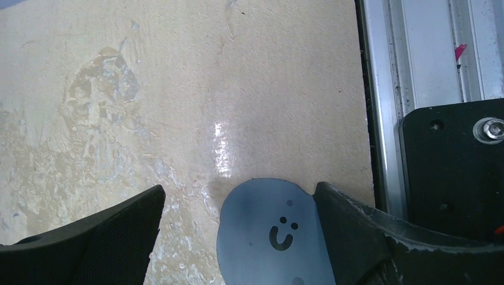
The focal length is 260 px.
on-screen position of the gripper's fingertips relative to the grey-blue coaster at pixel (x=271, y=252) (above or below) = above
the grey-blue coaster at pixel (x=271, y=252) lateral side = right
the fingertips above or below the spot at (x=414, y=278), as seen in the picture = above
